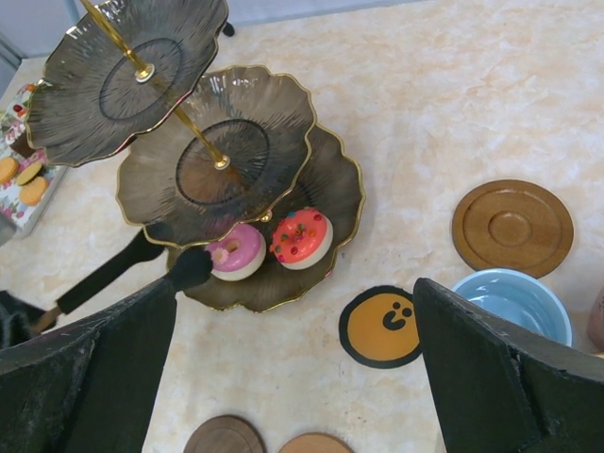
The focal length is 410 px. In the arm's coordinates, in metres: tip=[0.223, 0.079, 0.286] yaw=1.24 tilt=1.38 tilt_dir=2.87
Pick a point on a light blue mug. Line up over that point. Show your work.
Light blue mug: pixel (509, 297)
Where the gripper would land: (382, 387)
Error right in the image ≈ 0.120 m
Error up in the image ≈ 0.063 m
Image right, in the arm's axes = (cos(yaw), sin(yaw)) = (cos(1.24), sin(1.24)) = (0.325, 0.946)
Image up, in the arm's axes = (-sin(yaw), cos(yaw)) = (-0.946, 0.325)
Move = error right * image right + error up * image up = 0.120 * (0.325, 0.946) + 0.063 * (-0.946, 0.325) = (-0.021, 0.134) m
Goal = tip + move = (0.223, 0.079) + (-0.021, 0.134) = (0.202, 0.213) m
Distance to move = sqrt((-0.021)^2 + 0.134^2) = 0.136 m
Lined up before the move (within 0.02 m)? 0.136 >= 0.02, so no
